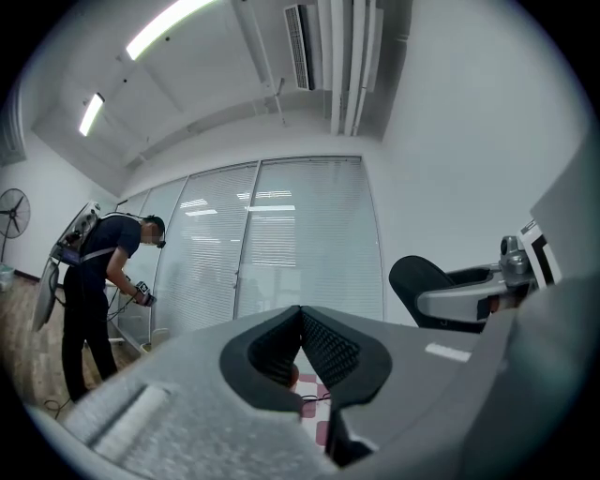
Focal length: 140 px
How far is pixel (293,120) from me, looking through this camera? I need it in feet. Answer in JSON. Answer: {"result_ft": 5.3}
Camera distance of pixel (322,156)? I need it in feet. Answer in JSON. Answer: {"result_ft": 4.3}
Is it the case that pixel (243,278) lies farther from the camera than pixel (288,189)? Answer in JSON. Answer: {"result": false}
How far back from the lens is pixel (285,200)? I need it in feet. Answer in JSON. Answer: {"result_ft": 3.9}
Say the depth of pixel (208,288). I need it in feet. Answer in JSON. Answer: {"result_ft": 3.3}
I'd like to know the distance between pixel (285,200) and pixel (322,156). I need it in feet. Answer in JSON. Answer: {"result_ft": 2.1}
